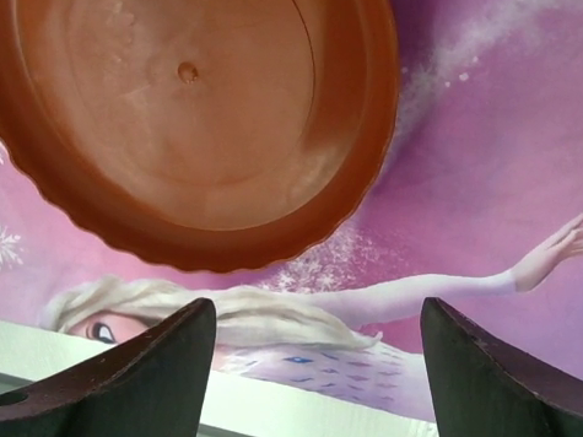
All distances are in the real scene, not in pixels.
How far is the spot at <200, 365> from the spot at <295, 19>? Roughly 12.8 centimeters.
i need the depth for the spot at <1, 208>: 28.2 centimeters.
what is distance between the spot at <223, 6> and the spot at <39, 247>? About 18.8 centimeters, straight-line.
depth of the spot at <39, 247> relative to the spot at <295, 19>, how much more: The spot at <39, 247> sits 10.9 centimeters further back.
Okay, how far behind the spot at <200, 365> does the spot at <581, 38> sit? Roughly 3.2 centimeters farther from the camera.
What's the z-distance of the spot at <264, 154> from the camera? 21.4 centimeters or so.
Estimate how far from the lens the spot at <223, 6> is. 18.7 centimeters from the camera.
